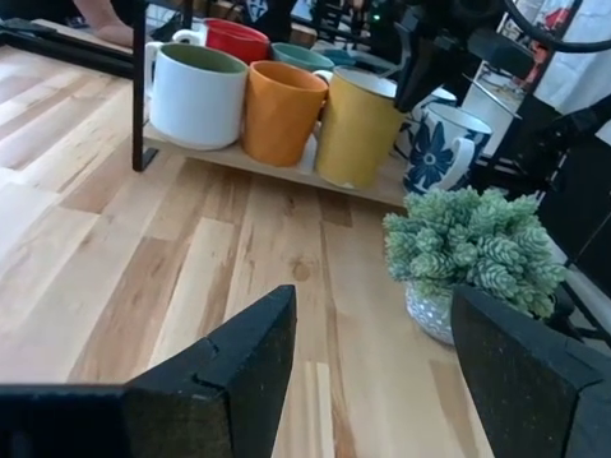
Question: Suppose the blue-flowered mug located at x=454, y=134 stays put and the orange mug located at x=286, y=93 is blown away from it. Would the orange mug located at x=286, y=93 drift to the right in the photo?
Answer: no

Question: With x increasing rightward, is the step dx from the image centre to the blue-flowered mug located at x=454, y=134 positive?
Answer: yes

